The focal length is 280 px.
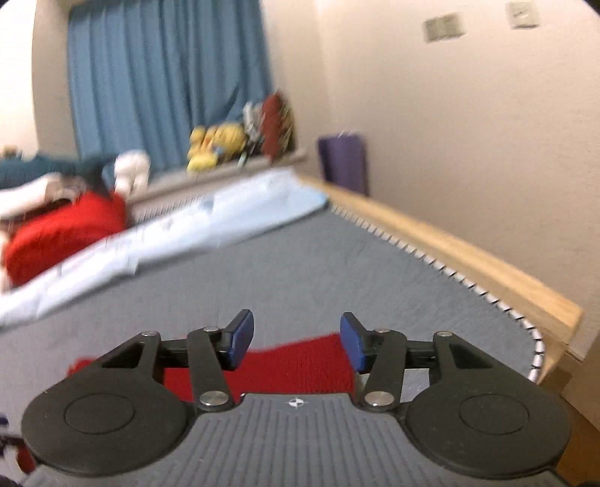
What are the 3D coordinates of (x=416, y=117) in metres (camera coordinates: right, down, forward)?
(0.487, -0.544, 0.979)

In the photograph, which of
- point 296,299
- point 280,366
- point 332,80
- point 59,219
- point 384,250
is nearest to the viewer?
point 280,366

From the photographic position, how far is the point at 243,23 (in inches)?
67.84

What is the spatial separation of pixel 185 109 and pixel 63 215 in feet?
4.69

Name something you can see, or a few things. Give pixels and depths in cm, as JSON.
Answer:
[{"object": "wooden bed rail", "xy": [450, 251], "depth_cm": 55.8}, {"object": "blue curtain", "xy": [165, 75], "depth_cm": 170.8}, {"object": "red garment", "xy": [300, 363], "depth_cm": 38.6}]

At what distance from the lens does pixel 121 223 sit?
1.03m

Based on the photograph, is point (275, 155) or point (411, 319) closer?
point (411, 319)

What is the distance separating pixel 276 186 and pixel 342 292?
1.964ft

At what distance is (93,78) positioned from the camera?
1472mm

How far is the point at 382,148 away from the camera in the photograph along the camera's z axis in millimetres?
1264

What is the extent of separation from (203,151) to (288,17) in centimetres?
96.2

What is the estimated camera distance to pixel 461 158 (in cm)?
84.5

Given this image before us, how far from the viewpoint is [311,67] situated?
1399 millimetres

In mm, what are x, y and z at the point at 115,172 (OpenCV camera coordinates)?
(-1031, -448, 1326)

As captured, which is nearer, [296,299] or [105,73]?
[296,299]

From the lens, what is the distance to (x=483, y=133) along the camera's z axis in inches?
28.12

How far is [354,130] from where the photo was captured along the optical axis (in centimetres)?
142.1

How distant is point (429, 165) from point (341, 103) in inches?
28.04
